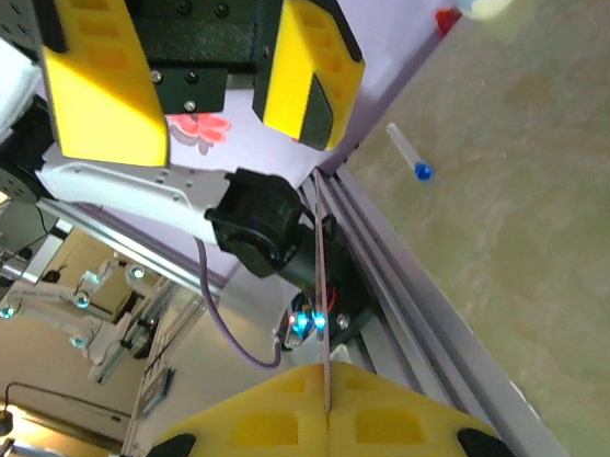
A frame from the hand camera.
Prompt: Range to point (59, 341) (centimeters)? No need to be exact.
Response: 303

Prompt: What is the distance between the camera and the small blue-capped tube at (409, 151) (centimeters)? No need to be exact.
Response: 48

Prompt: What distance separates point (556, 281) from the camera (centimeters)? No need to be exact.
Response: 25

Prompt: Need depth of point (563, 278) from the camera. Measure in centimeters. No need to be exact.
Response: 25

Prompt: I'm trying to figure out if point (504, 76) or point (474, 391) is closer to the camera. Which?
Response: point (474, 391)

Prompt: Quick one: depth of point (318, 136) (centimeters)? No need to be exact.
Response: 16

